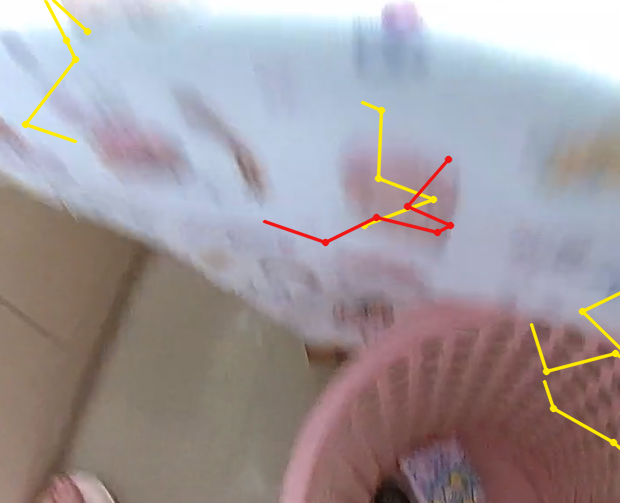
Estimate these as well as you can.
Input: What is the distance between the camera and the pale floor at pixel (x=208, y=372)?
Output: 47.6 cm
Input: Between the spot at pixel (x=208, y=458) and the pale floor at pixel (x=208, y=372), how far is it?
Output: 7.7 cm
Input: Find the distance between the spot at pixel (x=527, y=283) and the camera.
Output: 13.1 cm
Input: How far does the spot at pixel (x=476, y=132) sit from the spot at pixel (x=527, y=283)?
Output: 6.8 cm
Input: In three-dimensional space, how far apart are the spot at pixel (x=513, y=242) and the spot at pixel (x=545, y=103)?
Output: 4.8 cm
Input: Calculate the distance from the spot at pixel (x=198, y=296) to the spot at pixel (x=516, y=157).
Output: 46.0 cm
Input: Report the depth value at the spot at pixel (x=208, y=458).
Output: 43.7 cm
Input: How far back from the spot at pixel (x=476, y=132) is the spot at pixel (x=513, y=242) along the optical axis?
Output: 3.4 cm
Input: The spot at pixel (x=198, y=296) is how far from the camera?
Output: 51.4 cm
